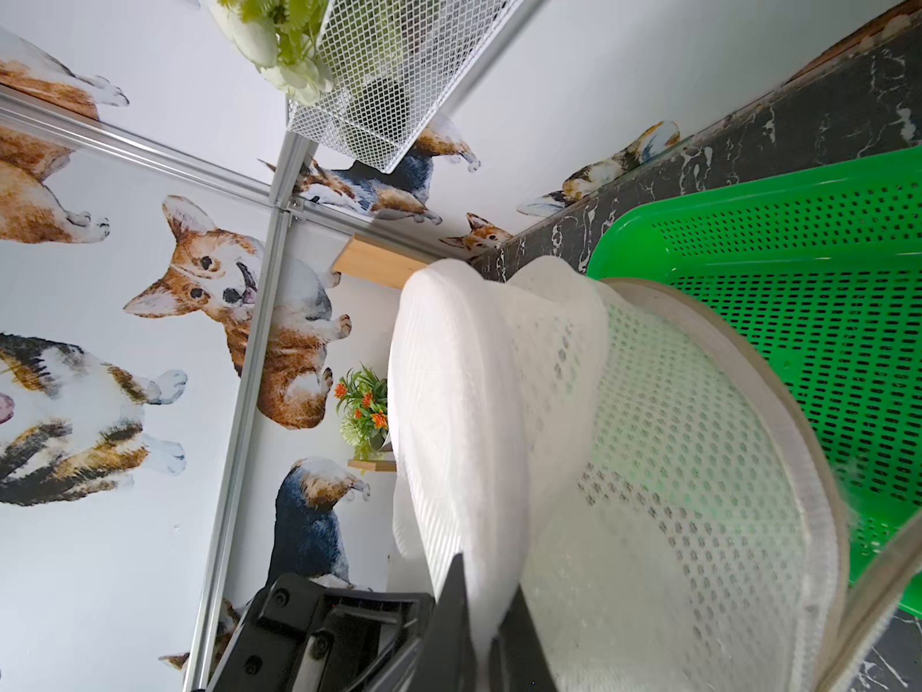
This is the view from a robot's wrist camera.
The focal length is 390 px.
Operator: Should the end effector go left or right so it's aligned with the green basket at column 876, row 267?
Robot: right
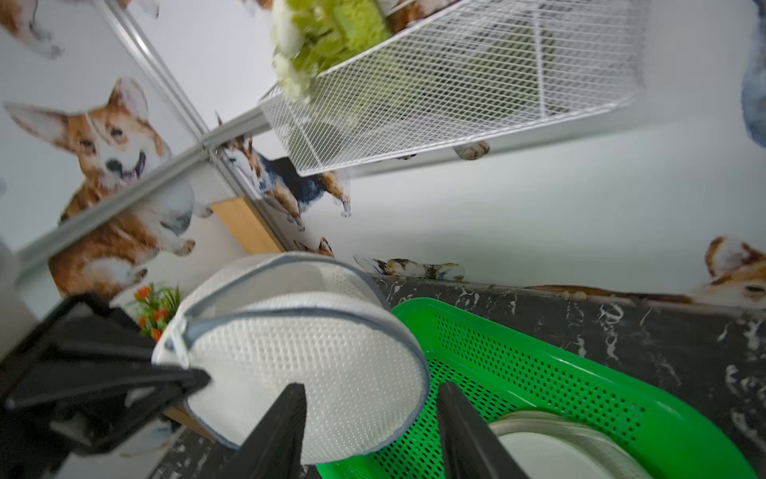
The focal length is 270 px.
Operator: Should the end effector go left or right so it's aligned with the green basket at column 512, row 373?
Robot: right
